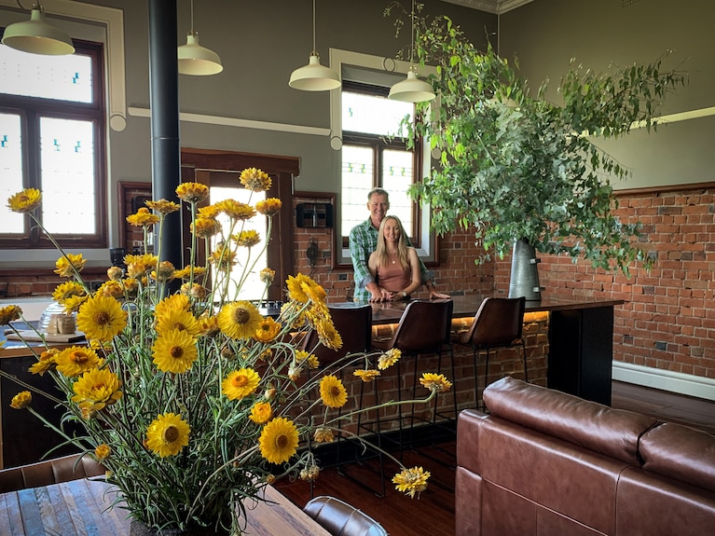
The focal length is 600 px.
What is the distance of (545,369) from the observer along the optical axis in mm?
4673

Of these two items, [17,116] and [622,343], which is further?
[622,343]

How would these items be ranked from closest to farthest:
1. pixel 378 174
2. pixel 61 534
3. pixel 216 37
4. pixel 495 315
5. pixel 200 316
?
pixel 200 316
pixel 61 534
pixel 495 315
pixel 216 37
pixel 378 174

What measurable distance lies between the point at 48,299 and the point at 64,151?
1.24 meters

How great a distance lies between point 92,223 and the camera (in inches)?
201

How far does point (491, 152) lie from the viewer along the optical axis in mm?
4388

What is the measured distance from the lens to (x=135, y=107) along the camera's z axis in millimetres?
5170

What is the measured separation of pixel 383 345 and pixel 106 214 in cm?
287

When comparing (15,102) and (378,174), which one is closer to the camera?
(15,102)

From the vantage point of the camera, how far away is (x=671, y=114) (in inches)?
216

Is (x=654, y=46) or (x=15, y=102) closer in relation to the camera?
(x=15, y=102)

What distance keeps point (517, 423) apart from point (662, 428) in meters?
0.49

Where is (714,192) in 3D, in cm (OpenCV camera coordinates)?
(310, -65, 521)

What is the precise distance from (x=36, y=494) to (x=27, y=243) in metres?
3.90

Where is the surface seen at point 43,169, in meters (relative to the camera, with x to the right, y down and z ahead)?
(-2.55, -0.80, 4.87)

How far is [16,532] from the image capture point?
1.28 meters

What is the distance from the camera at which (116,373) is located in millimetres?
840

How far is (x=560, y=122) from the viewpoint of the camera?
14.2ft

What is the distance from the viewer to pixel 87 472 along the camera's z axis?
1.77m

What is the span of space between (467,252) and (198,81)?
3621 mm

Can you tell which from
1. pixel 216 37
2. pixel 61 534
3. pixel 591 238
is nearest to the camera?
pixel 61 534

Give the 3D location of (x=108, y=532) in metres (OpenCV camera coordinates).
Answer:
(-0.53, 0.56, 1.27)

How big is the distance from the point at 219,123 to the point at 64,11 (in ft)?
4.90
